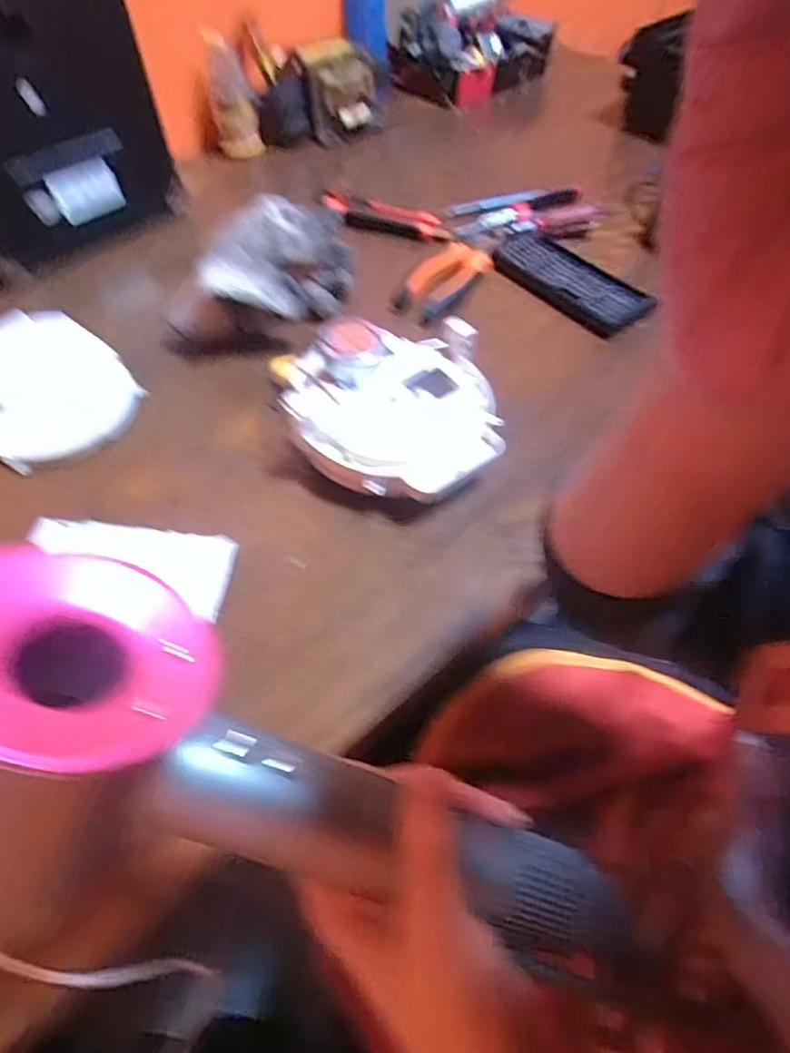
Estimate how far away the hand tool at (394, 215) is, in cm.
61.0
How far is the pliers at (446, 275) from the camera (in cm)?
56.2
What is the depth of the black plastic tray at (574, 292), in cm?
54.1
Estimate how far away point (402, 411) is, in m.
0.39
